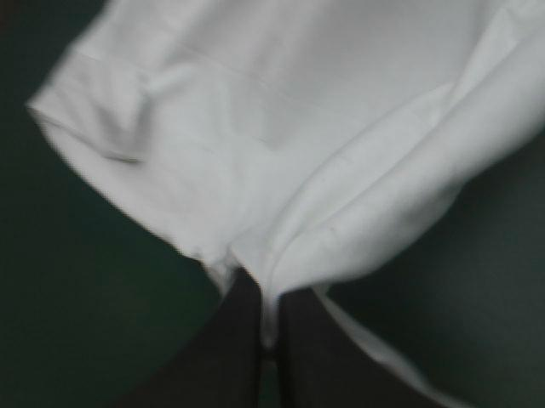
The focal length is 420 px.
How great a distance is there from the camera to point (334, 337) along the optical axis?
80 mm

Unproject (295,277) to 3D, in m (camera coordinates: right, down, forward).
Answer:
(0.007, 0.024, 0.105)

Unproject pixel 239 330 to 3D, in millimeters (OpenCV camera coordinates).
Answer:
(-6, 29, 82)

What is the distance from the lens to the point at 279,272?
0.11 m

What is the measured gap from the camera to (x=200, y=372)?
0.07 m

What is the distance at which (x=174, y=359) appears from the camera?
2.79 inches

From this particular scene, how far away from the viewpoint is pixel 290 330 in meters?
0.08

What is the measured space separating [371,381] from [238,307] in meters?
0.03

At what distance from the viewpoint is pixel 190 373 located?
67 mm

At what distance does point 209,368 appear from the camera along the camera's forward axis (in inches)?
2.71

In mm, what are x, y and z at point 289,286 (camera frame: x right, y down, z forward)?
(5, 25, 100)

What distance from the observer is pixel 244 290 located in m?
0.10

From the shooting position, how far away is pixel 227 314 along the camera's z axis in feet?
0.29
